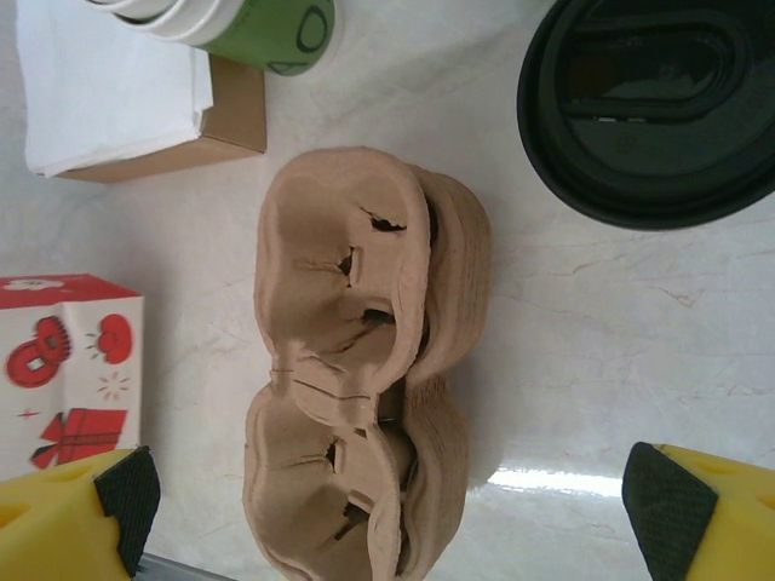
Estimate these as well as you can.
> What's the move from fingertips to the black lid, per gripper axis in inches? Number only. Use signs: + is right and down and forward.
3.0, -2.5, 3.2
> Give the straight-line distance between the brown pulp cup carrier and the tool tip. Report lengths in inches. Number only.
6.4
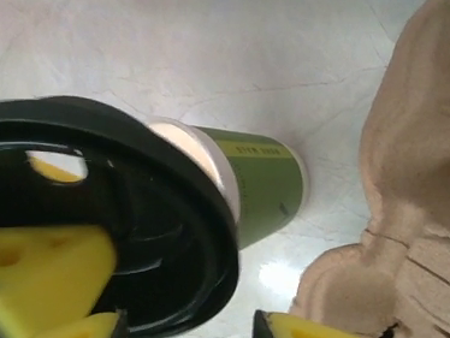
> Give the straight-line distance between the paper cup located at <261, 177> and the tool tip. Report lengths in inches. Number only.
6.6
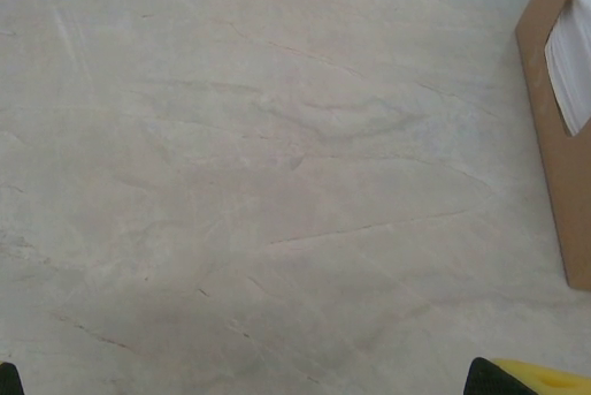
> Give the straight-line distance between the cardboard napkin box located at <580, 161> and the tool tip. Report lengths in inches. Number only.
7.7
